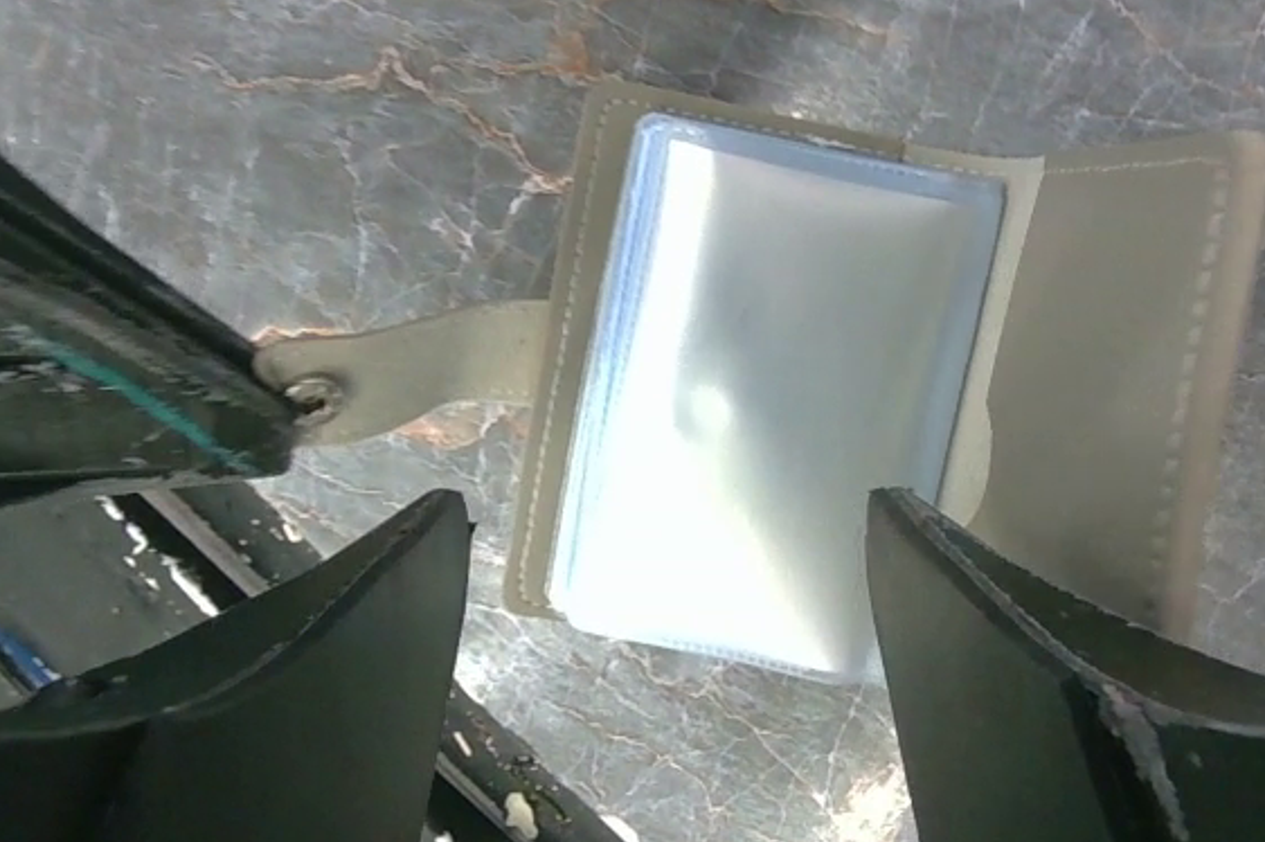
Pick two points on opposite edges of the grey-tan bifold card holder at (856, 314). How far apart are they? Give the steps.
Actual span: about 13.4 cm
Edge pixels: (272, 346), (1224, 421)
Span in the image = sqrt((1224 - 272)^2 + (421 - 346)^2) = 955 px
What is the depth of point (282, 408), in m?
0.148
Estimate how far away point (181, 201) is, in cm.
24.9
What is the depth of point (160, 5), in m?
0.245
